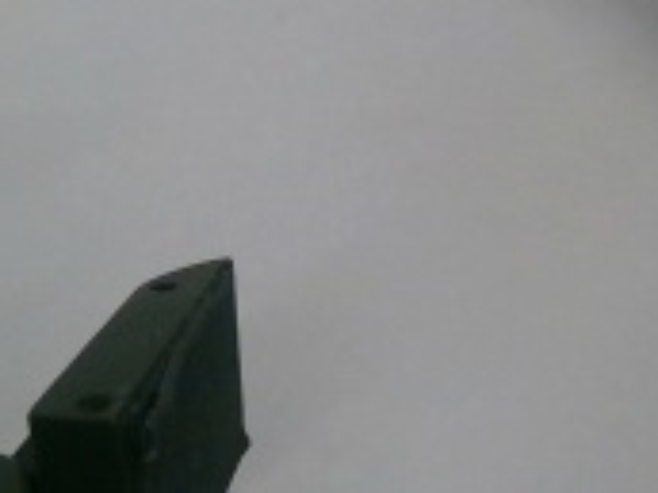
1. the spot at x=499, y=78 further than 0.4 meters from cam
Nope
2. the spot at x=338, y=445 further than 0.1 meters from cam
Yep
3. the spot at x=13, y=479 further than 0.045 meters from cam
Yep
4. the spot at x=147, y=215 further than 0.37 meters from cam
Nope
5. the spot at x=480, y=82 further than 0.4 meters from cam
Nope
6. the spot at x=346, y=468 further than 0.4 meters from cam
Nope
